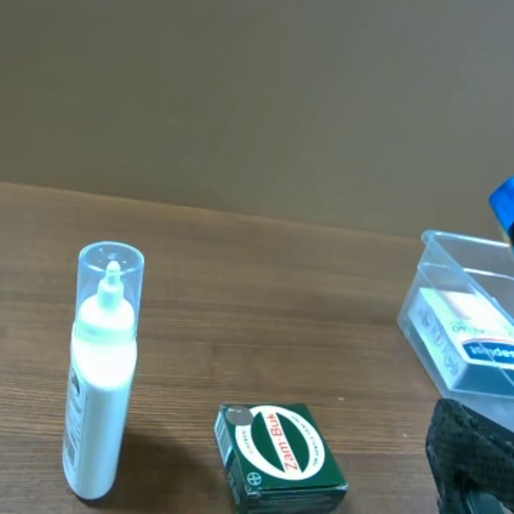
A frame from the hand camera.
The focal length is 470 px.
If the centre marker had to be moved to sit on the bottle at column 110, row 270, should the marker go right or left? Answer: left
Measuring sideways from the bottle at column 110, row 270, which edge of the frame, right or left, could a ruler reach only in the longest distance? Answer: right
